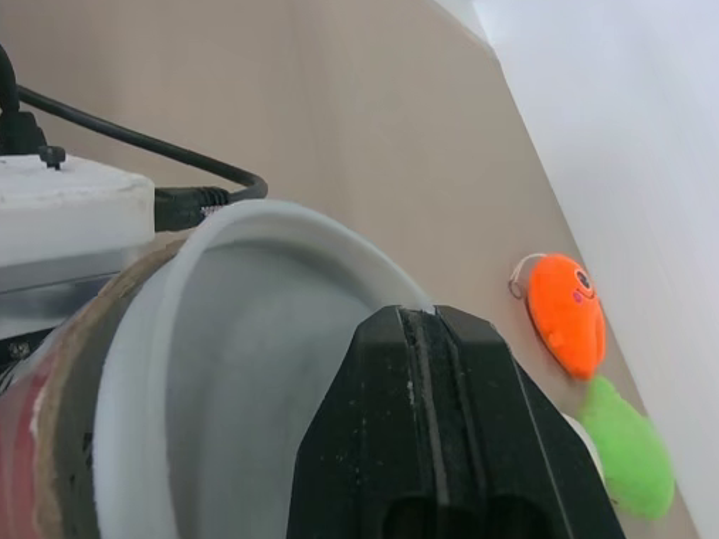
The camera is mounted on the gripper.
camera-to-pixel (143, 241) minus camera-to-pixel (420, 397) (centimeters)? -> 5.9 centimeters
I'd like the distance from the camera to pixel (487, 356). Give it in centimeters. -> 7.1 centimeters
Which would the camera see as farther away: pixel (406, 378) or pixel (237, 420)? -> pixel (237, 420)
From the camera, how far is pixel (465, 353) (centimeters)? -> 7.2 centimeters
